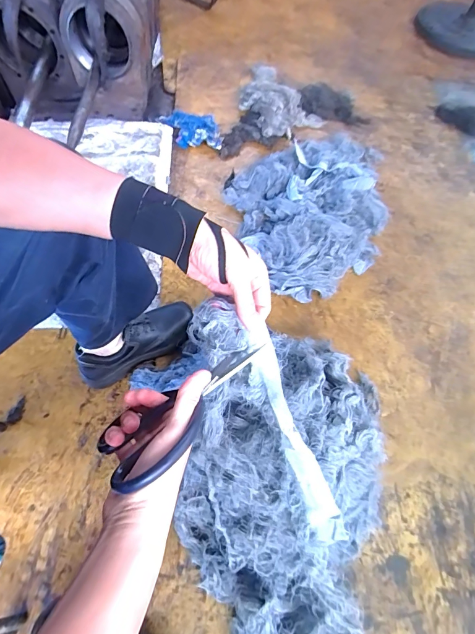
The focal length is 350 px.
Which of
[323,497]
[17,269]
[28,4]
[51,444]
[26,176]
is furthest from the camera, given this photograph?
[28,4]

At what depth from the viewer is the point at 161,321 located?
2.488 feet

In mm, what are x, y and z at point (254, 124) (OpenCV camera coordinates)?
(54, -611, 1115)

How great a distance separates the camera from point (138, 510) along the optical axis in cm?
25.3

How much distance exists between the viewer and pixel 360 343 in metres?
0.825

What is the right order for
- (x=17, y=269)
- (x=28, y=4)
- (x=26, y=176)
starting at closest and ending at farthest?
(x=26, y=176) < (x=17, y=269) < (x=28, y=4)

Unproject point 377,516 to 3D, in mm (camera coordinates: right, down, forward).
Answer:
(242, 343, 604)

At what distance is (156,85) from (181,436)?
1416mm

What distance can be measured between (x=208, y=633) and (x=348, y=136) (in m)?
1.281

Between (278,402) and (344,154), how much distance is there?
916 mm

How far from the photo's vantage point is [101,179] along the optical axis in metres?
0.321

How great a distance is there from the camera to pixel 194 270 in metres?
0.355

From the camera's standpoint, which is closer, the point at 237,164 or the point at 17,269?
the point at 17,269

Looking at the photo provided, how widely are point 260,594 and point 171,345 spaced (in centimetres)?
45.8

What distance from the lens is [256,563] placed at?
1.783ft

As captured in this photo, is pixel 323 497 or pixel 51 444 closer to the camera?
pixel 323 497

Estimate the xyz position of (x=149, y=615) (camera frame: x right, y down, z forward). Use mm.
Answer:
(-141, 482, 565)

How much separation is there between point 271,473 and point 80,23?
1.384m

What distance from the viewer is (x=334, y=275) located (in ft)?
2.796

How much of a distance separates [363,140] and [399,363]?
30.64 inches

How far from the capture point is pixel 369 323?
0.850 m

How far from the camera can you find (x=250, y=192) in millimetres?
999

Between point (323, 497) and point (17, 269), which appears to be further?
point (323, 497)
